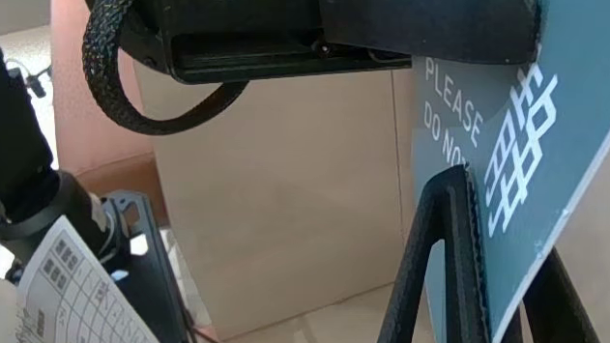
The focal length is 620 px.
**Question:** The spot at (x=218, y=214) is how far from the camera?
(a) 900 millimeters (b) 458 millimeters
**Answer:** (a) 900 millimeters

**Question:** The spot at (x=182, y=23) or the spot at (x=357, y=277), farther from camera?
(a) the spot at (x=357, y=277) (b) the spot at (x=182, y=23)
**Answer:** (a) the spot at (x=357, y=277)

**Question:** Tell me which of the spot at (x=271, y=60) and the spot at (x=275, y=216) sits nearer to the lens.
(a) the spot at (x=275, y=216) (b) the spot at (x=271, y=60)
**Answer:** (b) the spot at (x=271, y=60)

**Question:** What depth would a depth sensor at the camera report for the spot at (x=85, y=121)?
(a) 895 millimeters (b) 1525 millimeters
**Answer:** (a) 895 millimeters

